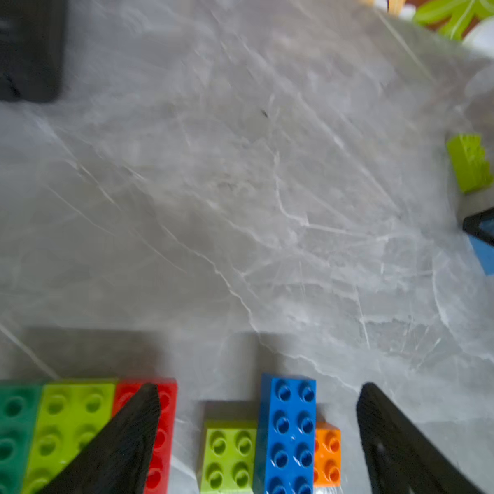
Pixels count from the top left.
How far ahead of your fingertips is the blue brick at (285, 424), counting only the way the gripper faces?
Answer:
0.041 m
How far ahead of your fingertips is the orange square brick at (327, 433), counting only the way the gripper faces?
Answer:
0.055 m
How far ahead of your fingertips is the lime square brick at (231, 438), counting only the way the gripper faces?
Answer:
0.041 m
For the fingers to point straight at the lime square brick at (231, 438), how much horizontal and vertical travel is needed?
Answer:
0.017 m to the left, 0.092 m down
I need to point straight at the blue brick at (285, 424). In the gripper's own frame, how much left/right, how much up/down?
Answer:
0.017 m to the right, 0.078 m down
